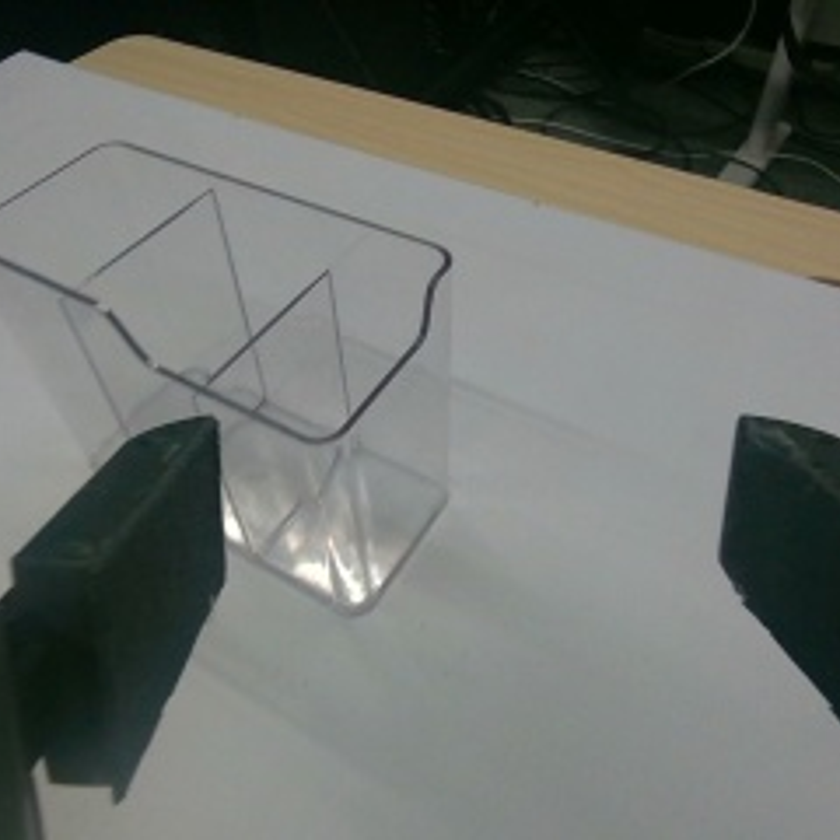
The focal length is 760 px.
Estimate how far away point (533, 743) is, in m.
0.210
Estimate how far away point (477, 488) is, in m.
0.267
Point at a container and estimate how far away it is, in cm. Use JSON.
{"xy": [201, 295], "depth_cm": 23.7}
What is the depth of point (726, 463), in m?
0.270
